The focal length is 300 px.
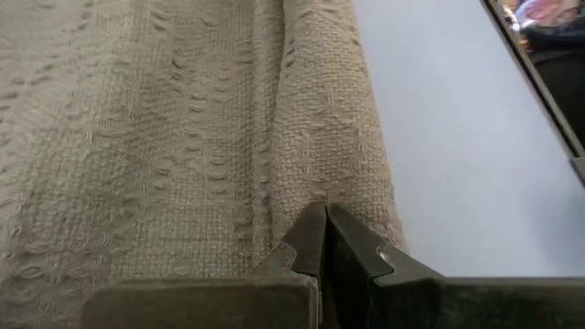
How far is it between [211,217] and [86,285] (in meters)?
0.043

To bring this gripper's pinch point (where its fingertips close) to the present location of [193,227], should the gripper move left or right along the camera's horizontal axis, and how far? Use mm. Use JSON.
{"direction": "left", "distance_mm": 47}

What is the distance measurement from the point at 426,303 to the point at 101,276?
0.318 feet

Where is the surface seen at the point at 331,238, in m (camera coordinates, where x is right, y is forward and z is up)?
(0.011, 0.087, -0.021)

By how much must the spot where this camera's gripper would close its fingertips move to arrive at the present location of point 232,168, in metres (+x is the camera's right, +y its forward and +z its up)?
(-0.035, 0.007, 0.018)

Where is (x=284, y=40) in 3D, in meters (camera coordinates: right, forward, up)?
(-0.004, 0.125, 0.053)

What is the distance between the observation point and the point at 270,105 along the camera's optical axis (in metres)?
0.120

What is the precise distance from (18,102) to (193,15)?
7.4cm

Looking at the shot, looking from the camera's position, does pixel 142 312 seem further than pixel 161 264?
No

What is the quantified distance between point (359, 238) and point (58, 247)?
0.293 feet

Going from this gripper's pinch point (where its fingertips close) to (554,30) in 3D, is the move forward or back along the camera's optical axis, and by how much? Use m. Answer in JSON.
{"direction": "forward", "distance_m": 0.057}

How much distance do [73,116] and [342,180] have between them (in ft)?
0.309

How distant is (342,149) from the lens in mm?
100

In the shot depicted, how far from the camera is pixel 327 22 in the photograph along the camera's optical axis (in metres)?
0.114

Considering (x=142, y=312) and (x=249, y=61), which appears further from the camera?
(x=249, y=61)

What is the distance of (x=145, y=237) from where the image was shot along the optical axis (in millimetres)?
101

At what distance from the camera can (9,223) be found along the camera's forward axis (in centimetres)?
8.5

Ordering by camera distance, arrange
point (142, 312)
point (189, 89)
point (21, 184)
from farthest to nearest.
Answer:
point (189, 89) → point (21, 184) → point (142, 312)

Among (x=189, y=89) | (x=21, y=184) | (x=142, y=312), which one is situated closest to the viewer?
(x=142, y=312)

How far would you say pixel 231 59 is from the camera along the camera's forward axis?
5.21 inches

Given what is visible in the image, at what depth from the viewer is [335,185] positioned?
9.9 centimetres

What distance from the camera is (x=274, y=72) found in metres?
0.125

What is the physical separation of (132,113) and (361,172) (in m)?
0.085

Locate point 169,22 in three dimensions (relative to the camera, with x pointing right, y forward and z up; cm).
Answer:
(-5.3, 12.4, 6.1)

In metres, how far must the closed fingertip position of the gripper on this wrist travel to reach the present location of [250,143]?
0.042

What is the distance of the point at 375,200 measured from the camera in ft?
0.312

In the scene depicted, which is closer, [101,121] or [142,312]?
[142,312]
